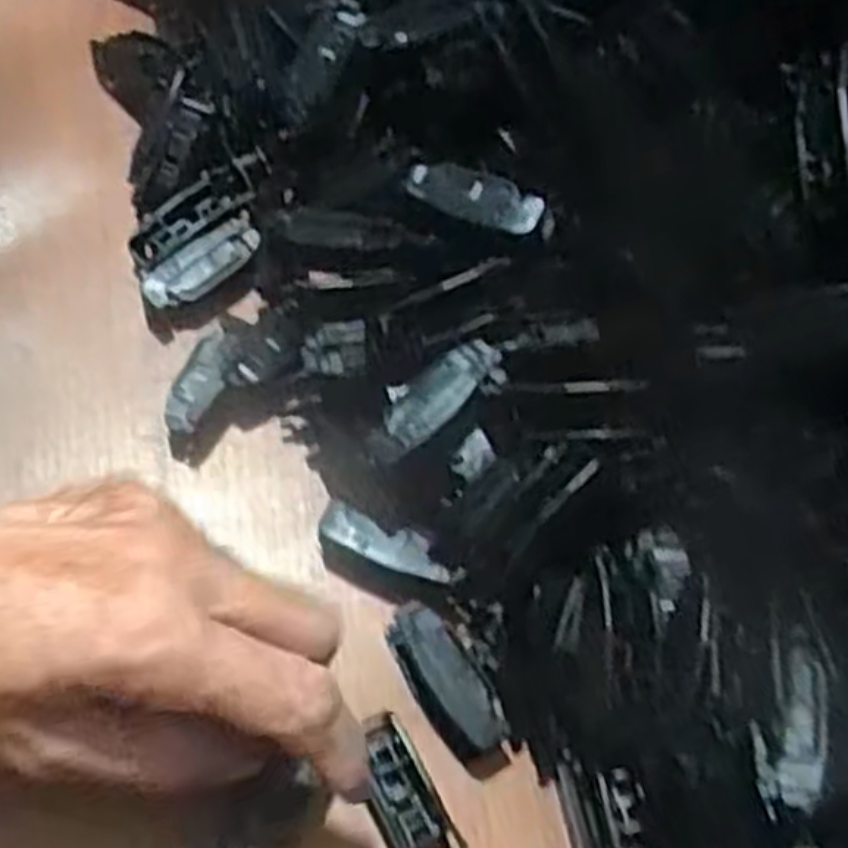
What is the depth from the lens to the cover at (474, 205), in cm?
34.2
